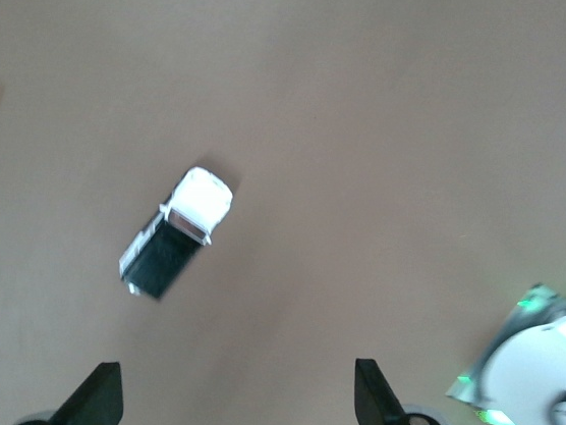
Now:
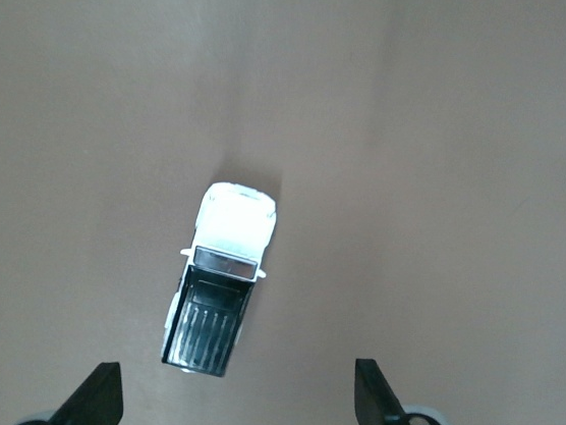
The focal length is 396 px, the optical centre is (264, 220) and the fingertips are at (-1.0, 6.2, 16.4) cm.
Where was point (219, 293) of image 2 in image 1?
[177, 244]
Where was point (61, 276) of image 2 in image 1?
[55, 195]
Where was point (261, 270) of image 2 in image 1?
[209, 238]
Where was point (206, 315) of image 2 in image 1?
[163, 255]
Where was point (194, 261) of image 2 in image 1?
[168, 218]
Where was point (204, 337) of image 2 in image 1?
[156, 271]
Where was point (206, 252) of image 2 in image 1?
[176, 214]
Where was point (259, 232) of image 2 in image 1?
[215, 212]
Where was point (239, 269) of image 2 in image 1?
[195, 233]
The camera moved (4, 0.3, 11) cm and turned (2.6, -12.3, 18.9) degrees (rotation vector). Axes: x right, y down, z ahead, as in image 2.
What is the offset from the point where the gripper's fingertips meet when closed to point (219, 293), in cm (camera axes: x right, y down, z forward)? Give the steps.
In image 1: (177, 244)
Lens distortion: small
Corrected for the turn = (177, 244) rotated by (-2.6, 12.3, -18.9) degrees = (277, 274)
Parallax in x = 277 - 219 = 58 px
Pixels from centre = 277 - 264 = 13 px
Depth = (focal length × move right - pixels from centre × move ahead) / parallax = (396 × 4 - 13 × 11) / 58 = (1584 - 143) / 58 = 1441 / 58 = 24.8 cm
Right of the camera = (x - centre x) × depth / focal length = (219 - 264) × 24.8 / 396 = -2.8 cm
Down from the camera = (y - centre y) × depth / focal length = (293 - 220) × 24.8 / 396 = 4.6 cm
From the fingertips = (right, down, depth) - fingertips = (-2.8, 4.6, 24.8) - (-1.0, 6.2, 16.4) = (-1.8, -1.6, 8.4) cm
Is that point where the fingertips would close? no
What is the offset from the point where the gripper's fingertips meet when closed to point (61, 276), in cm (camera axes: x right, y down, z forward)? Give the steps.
In image 1: (55, 195)
Lens distortion: small
Corrected for the turn = (55, 195) rotated by (-2.6, 12.3, -18.9) degrees = (158, 264)
Parallax in x = 158 - 61 = 97 px
Pixels from centre = 158 - 264 = -106 px
Depth = (focal length × move right - pixels from centre × move ahead) / parallax = (396 × 4 - (-106) × 11) / 97 = (1584 - (-1166)) / 97 = 2750 / 97 = 28.4 cm
Right of the camera ≈ -14.7 cm
Down from the camera ≈ 4.1 cm
From the fingertips = (right, down, depth) - fingertips = (-14.7, 4.1, 28.4) - (-1.0, 6.2, 16.4) = (-13.7, -2.1, 12.0) cm
Is that point where the fingertips would close? no
